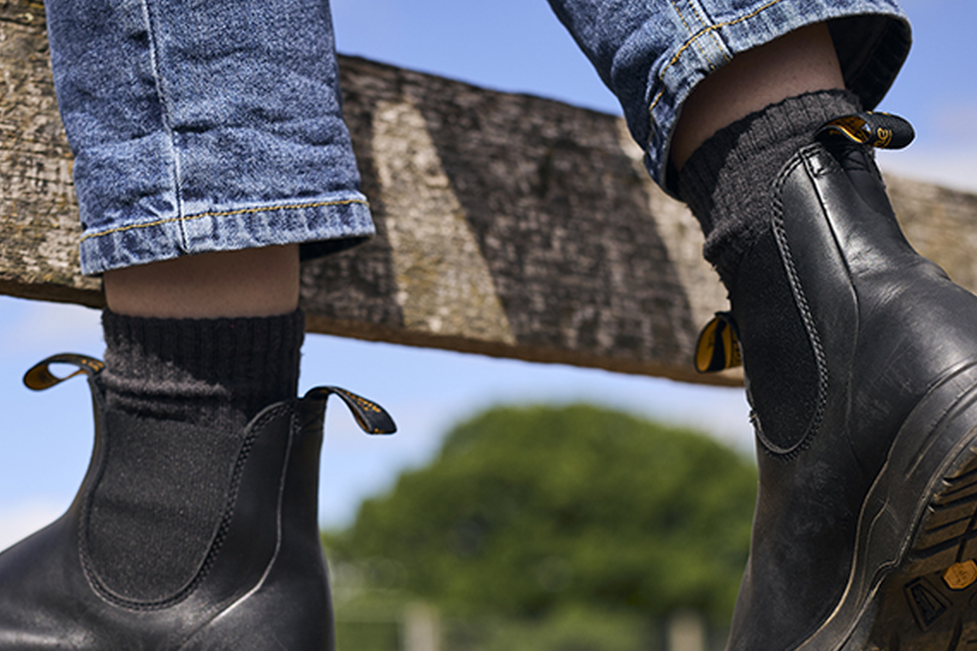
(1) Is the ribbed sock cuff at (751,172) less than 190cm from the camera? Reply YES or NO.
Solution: YES
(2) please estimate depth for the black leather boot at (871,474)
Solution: 76.6cm
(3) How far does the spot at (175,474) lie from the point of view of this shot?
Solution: 84.0cm
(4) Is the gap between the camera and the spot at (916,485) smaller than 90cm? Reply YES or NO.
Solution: YES
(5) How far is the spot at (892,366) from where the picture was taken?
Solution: 75.1cm
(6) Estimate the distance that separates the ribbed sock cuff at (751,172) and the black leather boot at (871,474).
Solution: 15.1cm
